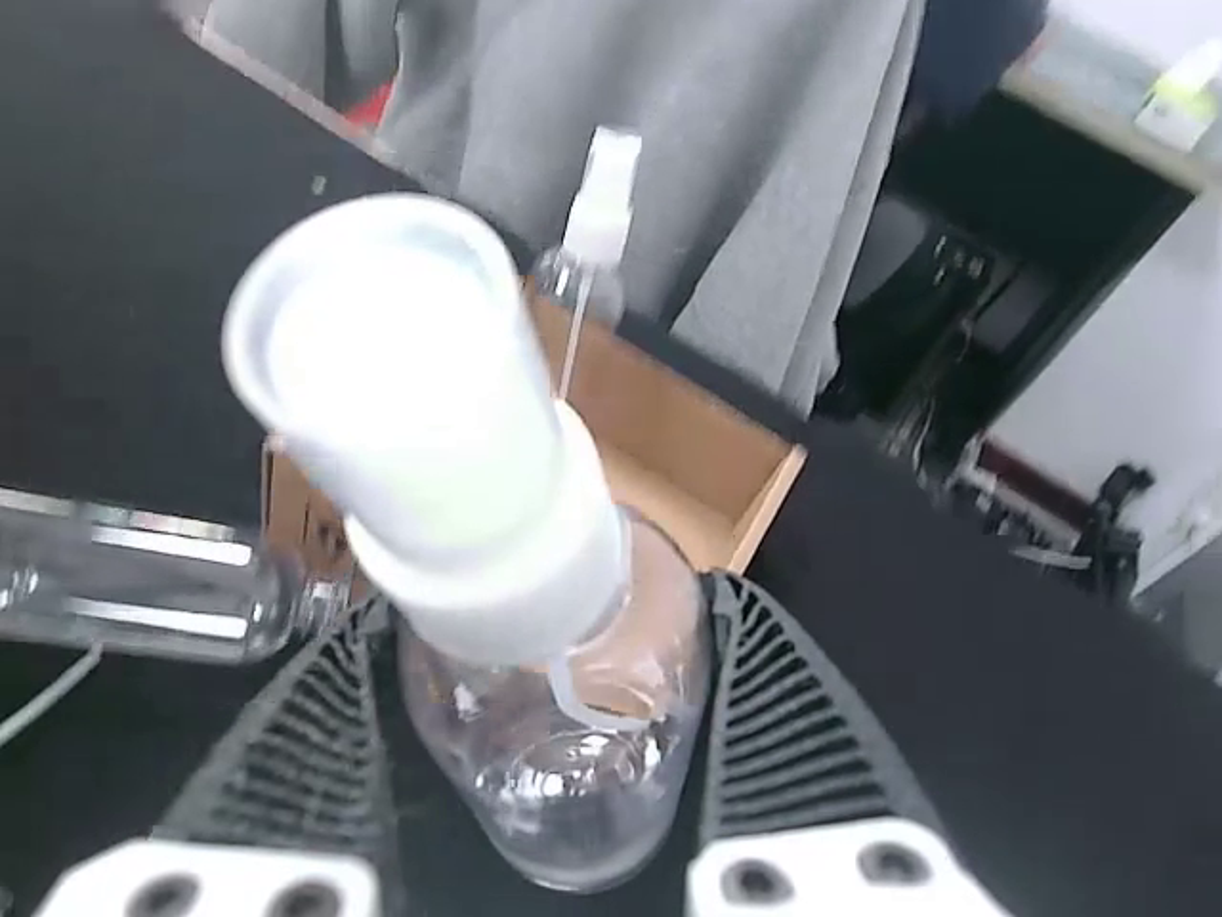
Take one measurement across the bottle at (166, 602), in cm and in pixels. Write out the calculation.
Physical size ≈ 4.3 cm
Edge pixels: (160, 655), (176, 519)
Apparent size = √((176 − 160)² + (655 − 519)²) = 137 px
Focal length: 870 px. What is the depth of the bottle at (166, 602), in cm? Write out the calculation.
Depth = focal length × physical size ÷ apparent size = 870 × 4.3 ÷ 137 = 27.3 cm
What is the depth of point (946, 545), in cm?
42.9
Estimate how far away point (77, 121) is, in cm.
45.4
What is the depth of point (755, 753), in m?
0.09
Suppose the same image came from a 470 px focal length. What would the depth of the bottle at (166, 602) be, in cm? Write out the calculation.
Depth = focal length × physical size ÷ apparent size = 470 × 4.3 ÷ 137 = 14.8 cm
